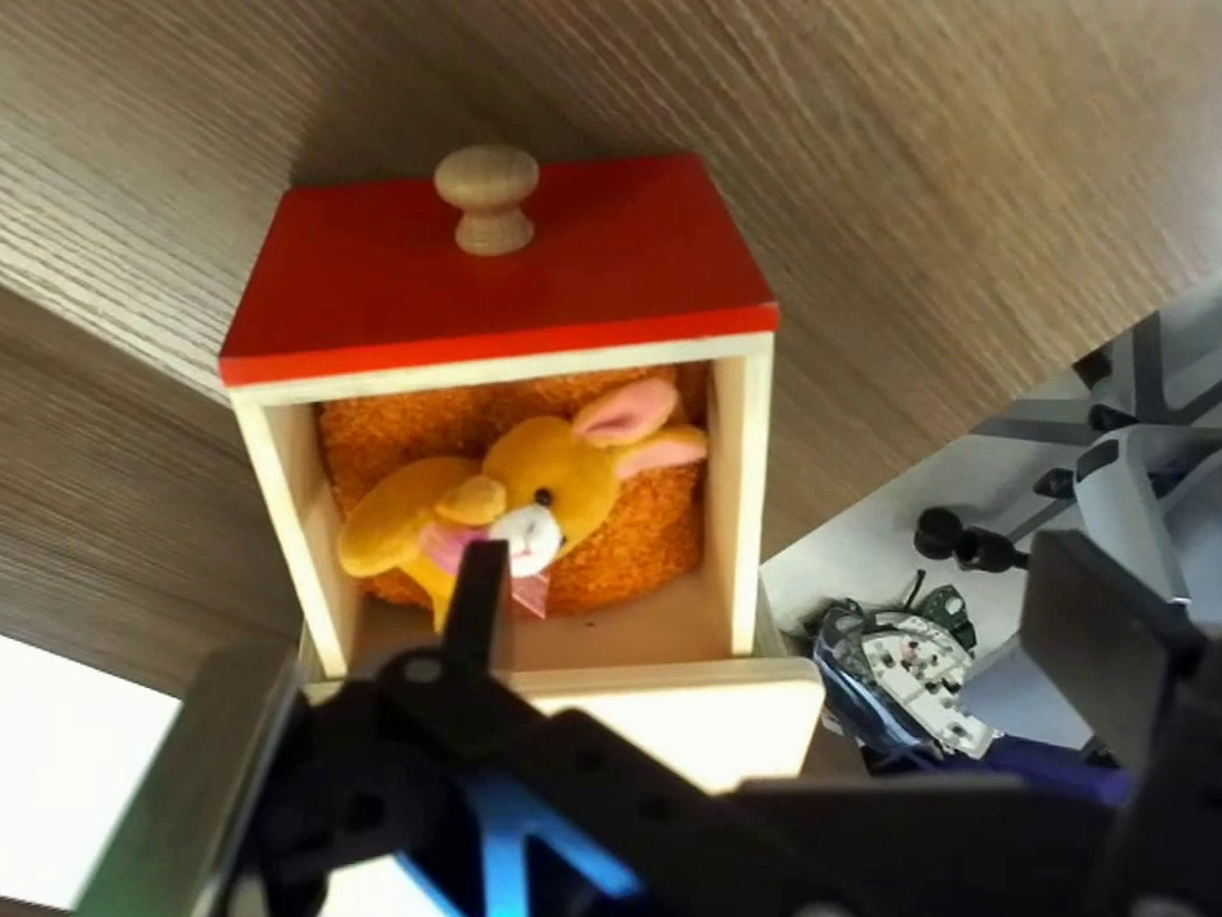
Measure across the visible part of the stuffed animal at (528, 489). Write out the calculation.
Physical size ≈ 8.3 cm
Edges: (370, 576), (672, 411)
Size in the image = √((672 − 370)² + (576 − 411)²) = 344 px
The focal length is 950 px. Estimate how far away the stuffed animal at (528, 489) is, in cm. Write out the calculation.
Distance = focal length × physical size ÷ size in the image = 950 × 8.3 ÷ 344 = 22.9 cm
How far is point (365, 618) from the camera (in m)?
0.273
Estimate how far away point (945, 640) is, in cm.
147.3
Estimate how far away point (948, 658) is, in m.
1.488
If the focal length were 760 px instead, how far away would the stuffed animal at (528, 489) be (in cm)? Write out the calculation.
Distance = focal length × physical size ÷ size in the image = 760 × 8.3 ÷ 344 = 18.3 cm
